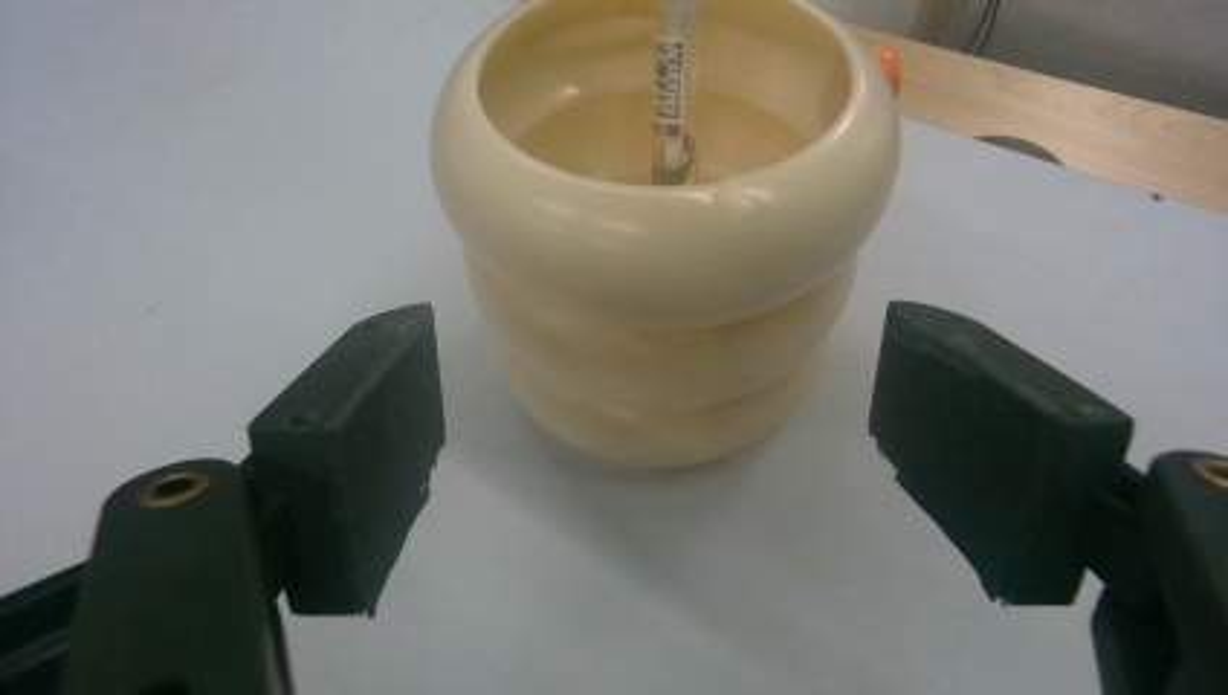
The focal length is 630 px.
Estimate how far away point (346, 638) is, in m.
0.164
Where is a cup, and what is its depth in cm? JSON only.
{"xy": [667, 273], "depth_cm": 11.2}
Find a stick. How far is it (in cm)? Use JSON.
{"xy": [670, 88], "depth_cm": 15.5}
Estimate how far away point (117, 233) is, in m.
0.254
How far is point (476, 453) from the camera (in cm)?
19.2
